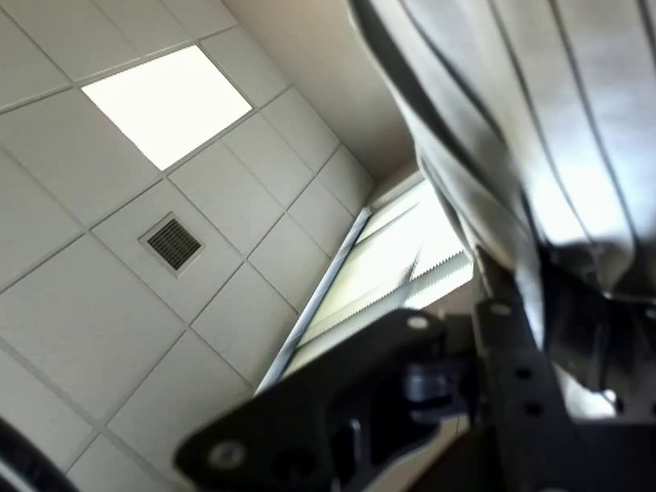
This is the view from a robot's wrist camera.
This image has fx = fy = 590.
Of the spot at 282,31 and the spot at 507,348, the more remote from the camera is the spot at 282,31.
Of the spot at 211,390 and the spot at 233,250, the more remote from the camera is the spot at 233,250.
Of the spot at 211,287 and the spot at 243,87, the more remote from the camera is the spot at 243,87.
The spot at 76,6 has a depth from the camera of 276 cm.
